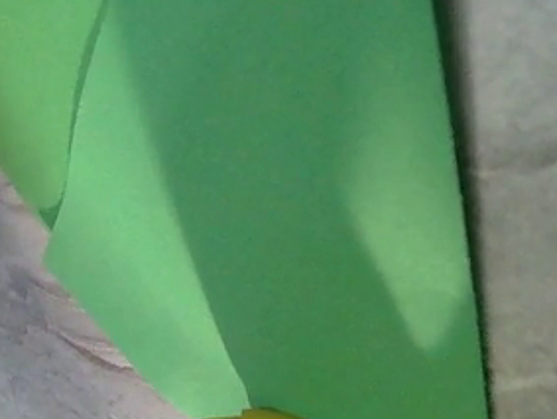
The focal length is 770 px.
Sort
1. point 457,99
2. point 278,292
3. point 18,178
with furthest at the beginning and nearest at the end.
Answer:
point 18,178 → point 278,292 → point 457,99

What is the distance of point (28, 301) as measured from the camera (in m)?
0.142

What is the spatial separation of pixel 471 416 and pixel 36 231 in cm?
7.8

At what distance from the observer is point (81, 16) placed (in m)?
0.075

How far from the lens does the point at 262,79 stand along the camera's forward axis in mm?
62

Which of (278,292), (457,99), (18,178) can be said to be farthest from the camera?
(18,178)

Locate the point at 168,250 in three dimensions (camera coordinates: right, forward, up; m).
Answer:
(-0.013, 0.087, -0.005)

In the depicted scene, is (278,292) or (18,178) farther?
(18,178)

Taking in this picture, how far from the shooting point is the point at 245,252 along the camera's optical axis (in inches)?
3.02

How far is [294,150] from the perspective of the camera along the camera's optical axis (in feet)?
0.209

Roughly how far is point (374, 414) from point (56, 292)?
0.070 meters

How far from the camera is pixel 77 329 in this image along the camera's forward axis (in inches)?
5.08

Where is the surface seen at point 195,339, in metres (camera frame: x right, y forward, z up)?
(-0.010, 0.094, -0.016)

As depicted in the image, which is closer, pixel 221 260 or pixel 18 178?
pixel 221 260

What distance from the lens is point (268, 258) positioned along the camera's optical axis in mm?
75

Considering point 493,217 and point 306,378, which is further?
point 306,378

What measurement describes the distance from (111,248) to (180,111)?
0.032m

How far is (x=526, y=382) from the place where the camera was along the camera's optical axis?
0.060 metres

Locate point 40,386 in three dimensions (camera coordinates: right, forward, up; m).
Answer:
(-0.052, 0.166, -0.038)

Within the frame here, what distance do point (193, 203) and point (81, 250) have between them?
0.103 feet

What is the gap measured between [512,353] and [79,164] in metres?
0.055

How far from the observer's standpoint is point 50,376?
0.511ft

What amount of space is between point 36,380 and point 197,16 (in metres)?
0.126
